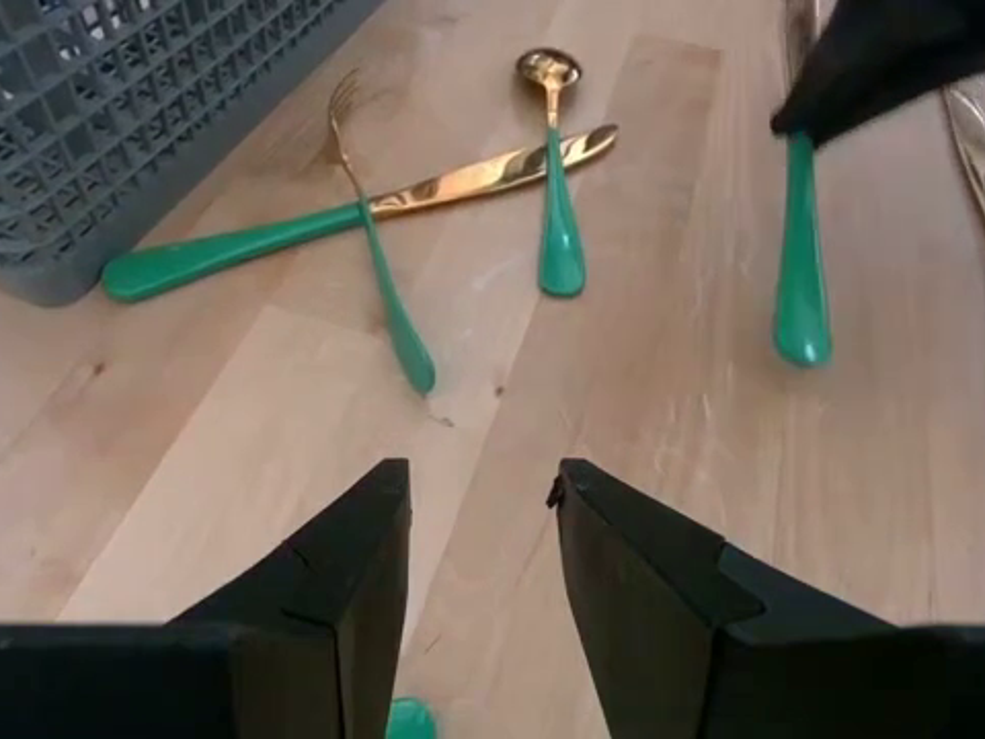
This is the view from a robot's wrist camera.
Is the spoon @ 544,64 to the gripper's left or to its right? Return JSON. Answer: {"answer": "right"}
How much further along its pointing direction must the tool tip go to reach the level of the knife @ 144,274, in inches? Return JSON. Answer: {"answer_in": 6.0}
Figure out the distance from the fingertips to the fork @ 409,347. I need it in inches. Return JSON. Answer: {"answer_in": 4.9}
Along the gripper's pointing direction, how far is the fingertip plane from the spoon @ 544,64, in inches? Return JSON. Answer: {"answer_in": 10.4}
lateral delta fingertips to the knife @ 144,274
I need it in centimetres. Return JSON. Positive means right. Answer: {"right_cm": -11.8}
